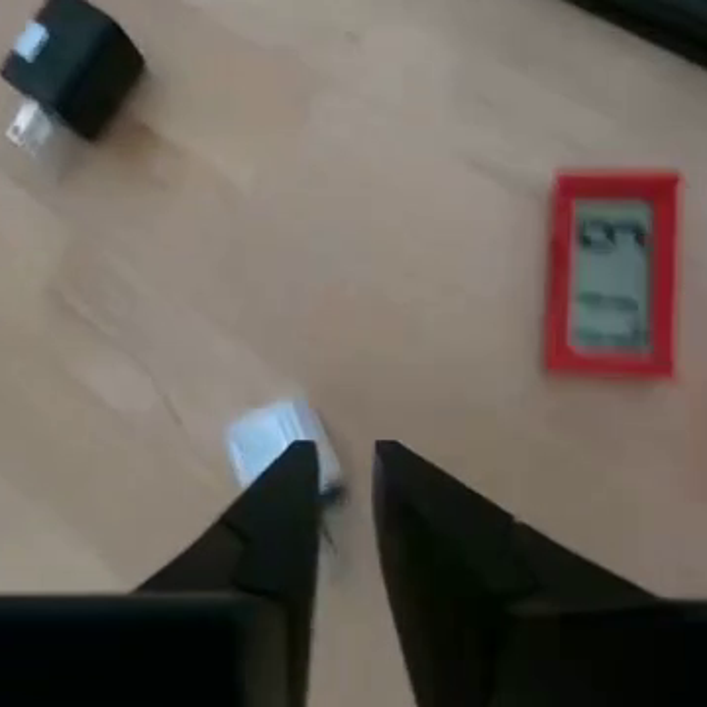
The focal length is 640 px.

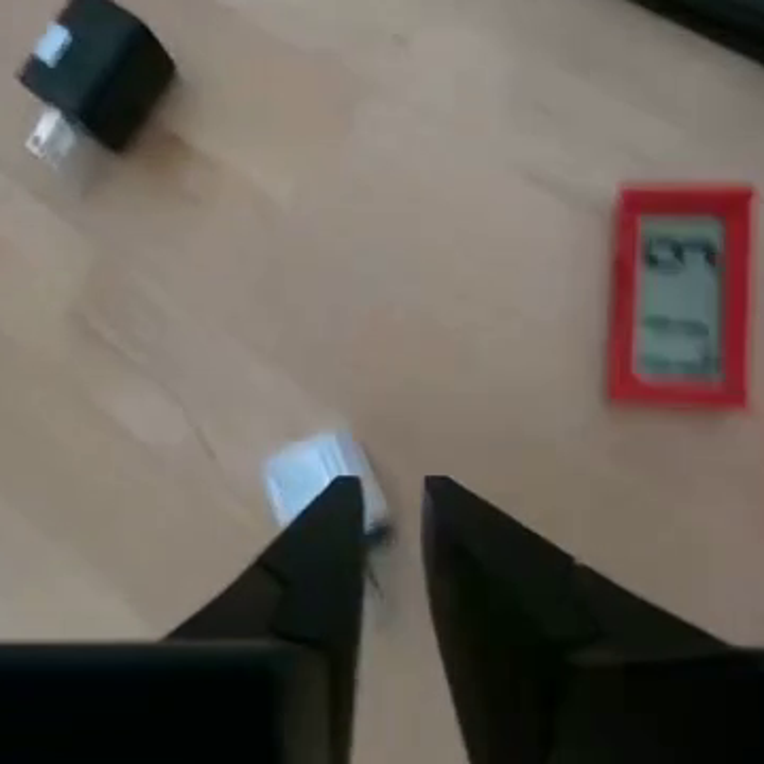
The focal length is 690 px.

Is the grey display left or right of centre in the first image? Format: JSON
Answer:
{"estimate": "right"}
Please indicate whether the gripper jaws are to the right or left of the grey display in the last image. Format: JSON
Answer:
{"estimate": "left"}
